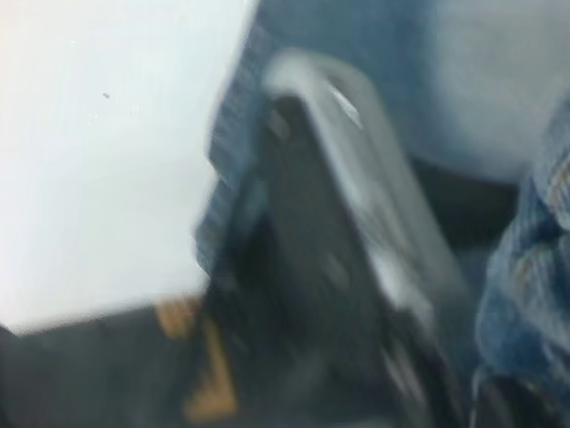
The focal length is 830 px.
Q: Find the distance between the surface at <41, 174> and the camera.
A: About 72.1 cm
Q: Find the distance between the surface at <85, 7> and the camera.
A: About 69.0 cm
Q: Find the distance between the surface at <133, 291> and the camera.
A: About 58.7 cm
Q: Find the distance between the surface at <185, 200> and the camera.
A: About 54.8 cm
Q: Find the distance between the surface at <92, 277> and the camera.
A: About 63.3 cm
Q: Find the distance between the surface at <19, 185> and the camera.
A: About 75.6 cm
